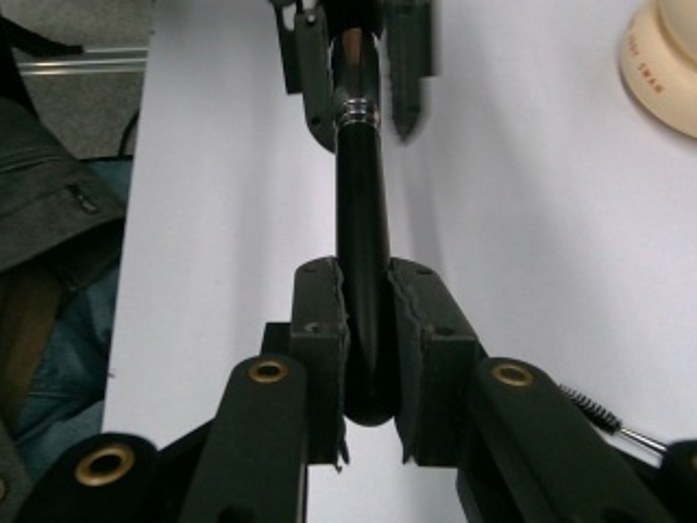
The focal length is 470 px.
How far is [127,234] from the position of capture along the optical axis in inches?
8.35

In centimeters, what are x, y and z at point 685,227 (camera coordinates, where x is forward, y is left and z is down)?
(22.6, -15.3, -1.5)

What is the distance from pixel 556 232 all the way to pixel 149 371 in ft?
0.618

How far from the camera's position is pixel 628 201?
231 millimetres

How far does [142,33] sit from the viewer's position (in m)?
0.874

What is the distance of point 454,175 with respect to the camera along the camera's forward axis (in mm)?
233

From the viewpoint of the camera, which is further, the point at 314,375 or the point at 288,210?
the point at 288,210

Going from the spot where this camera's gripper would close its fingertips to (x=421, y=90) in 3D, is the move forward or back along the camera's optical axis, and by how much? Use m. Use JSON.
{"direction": "forward", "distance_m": 0.026}

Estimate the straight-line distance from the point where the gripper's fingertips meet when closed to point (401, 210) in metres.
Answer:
0.118

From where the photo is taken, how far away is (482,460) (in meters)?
0.070

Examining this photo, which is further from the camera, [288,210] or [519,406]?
[288,210]

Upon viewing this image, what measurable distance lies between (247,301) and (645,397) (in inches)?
6.45

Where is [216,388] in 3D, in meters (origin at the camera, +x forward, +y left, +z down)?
(0.185, 0.053, 0.051)

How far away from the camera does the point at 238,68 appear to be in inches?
10.16

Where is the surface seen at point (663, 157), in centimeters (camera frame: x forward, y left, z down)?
(24.3, -15.4, -5.1)

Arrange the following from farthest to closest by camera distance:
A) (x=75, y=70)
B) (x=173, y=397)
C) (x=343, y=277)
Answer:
1. (x=75, y=70)
2. (x=173, y=397)
3. (x=343, y=277)

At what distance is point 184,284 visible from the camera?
20.3cm

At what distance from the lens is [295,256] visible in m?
0.211

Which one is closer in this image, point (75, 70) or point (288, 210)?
point (288, 210)

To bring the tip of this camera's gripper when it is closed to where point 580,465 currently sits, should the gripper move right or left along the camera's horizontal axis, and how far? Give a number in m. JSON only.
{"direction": "right", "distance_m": 0.025}

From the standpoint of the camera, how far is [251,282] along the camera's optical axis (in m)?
0.205

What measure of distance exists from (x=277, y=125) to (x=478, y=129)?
0.102m

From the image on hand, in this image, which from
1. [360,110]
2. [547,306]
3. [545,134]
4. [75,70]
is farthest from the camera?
[75,70]

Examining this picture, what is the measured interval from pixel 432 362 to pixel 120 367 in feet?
0.509

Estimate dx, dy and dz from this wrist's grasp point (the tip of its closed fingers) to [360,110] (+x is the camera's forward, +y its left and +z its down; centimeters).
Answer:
(2.1, -0.2, -5.1)

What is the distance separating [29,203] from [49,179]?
20 mm

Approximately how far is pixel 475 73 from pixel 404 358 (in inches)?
8.72
